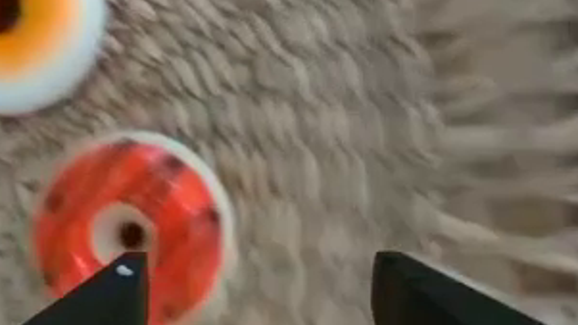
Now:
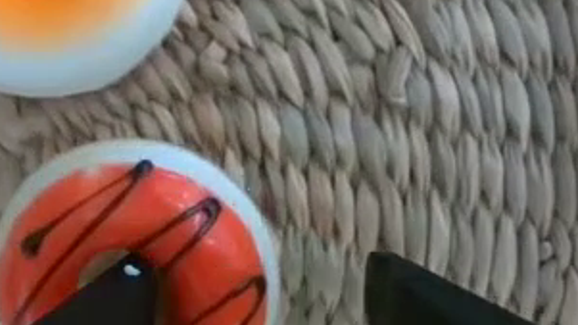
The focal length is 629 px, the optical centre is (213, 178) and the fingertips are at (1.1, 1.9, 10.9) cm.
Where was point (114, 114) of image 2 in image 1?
[73, 124]
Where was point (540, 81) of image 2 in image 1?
[364, 55]
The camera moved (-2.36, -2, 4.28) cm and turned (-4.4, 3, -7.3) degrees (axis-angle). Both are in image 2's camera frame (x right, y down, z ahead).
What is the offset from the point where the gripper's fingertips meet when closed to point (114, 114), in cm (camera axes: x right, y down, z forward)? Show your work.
Match in image 1: (73, 124)
Lens distortion: small
Corrected for the turn = (73, 124) rotated by (4.4, -3, 7.3) degrees = (48, 54)
Shift in x = 48 − 114 = -66 px
Pixels from centre = 48 − 213 = -165 px
Depth = (focal length × move right − pixels from centre × move ahead) ÷ shift = (629 × (-2.36) − (-165) × 4.28) ÷ (-66) = (-1484.44 − (-706.2)) ÷ (-66) = -778.24 ÷ (-66) = 11.8 cm
Right of the camera = (x − centre x) × depth ÷ focal length = (114 − 213) × 11.8 ÷ 629 = -1.9 cm
Down from the camera = (y − centre y) × depth ÷ focal length = (114 − 178) × 11.8 ÷ 629 = -1.2 cm
From the fingertips = (right, down, depth) − fingertips = (-1.9, -1.2, 11.8) − (1.1, 1.9, 10.9) = (-3.0, -3.1, 0.9) cm
Would the fingertips close on that exact spot? no
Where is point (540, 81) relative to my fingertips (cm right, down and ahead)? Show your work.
Match in image 1: (364, 55)
Lens distortion: small
Corrected for the turn = (364, 55) rotated by (4.4, -3, 7.3) degrees = (349, 24)
Shift in x = 349 − 540 = -191 px
Pixels from centre = 349 − 213 = 136 px
Depth = (focal length × move right − pixels from centre × move ahead) ÷ shift = (629 × (-2.36) − 136 × 4.28) ÷ (-191) = (-1484.44 − 582.08) ÷ (-191) = -2066.52 ÷ (-191) = 10.8 cm
Right of the camera = (x − centre x) × depth ÷ focal length = (540 − 213) × 10.8 ÷ 629 = 5.6 cm
Down from the camera = (y − centre y) × depth ÷ focal length = (81 − 178) × 10.8 ÷ 629 = -1.7 cm
From the fingertips = (right, down, depth) − fingertips = (5.6, -1.7, 10.8) − (1.1, 1.9, 10.9) = (4.5, -3.6, -0.1) cm
Would the fingertips close on that exact spot? no
